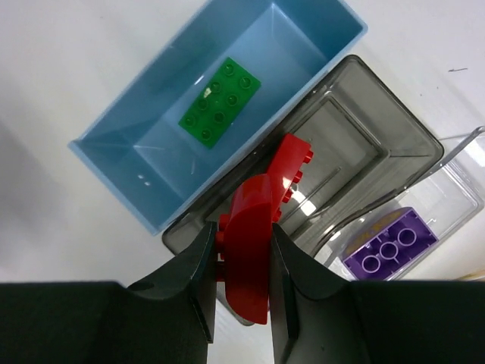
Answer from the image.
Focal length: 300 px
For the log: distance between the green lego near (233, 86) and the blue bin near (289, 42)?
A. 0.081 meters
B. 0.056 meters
B
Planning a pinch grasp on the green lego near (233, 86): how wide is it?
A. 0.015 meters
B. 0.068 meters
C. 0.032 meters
C
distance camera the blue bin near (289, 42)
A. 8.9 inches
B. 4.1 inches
A
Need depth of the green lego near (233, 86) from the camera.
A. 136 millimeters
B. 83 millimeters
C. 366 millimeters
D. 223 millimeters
D
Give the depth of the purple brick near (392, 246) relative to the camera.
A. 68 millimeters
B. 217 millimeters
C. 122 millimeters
B
